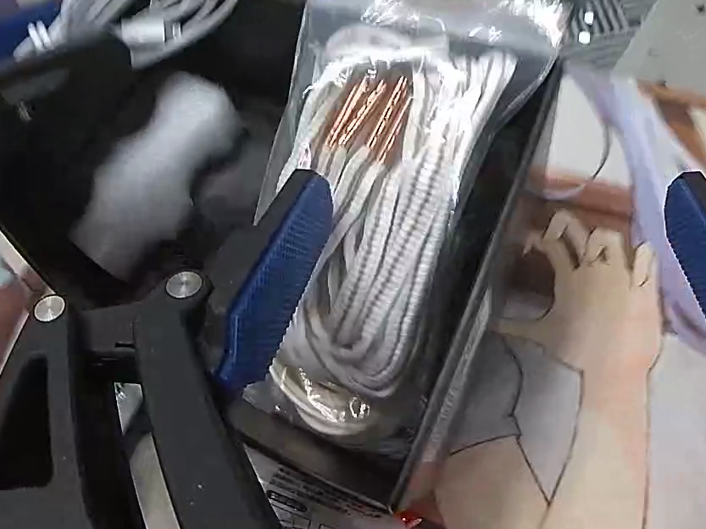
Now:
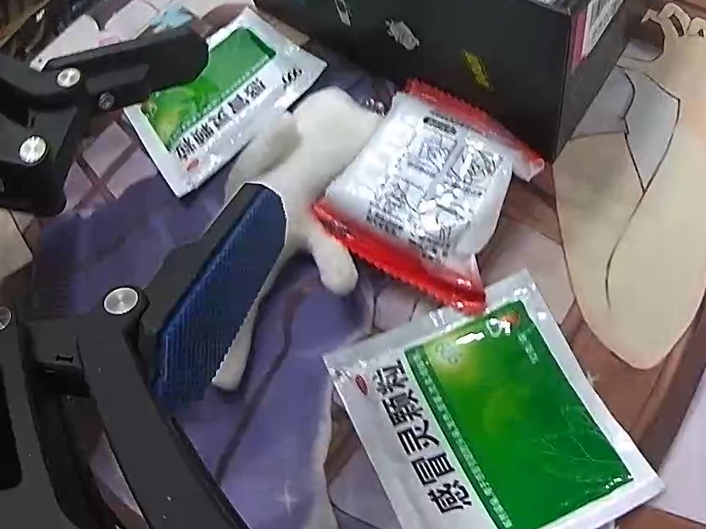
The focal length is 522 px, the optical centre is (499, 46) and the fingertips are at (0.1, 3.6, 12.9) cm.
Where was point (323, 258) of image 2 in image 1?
out of view
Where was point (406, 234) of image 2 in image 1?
out of view
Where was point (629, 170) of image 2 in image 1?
[527, 484]
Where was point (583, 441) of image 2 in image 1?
out of view
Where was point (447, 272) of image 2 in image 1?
out of view
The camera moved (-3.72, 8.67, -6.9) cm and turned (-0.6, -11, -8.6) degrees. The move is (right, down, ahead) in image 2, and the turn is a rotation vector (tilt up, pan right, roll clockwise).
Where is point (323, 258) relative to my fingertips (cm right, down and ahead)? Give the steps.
Same point in image 1: out of view, so can't triangulate
Depth: about 14.3 cm
Right of the camera: about -5.4 cm
Down from the camera: about 6.5 cm
Offset = (right, down, depth) - fingertips = (-5.4, 6.5, 14.3) - (0.1, 3.6, 12.9) = (-5.5, 2.9, 1.4) cm
If I closed now, would that point be between the fingertips? no
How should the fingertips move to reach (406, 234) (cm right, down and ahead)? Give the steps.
Same point in image 1: out of view, so can't triangulate
Depth: about 14.6 cm
Right of the camera: about -2.8 cm
Down from the camera: about 5.6 cm
Offset = (right, down, depth) - fingertips = (-2.8, 5.6, 14.6) - (0.1, 3.6, 12.9) = (-2.9, 2.0, 1.7) cm
If I closed now, would that point be between the fingertips? no
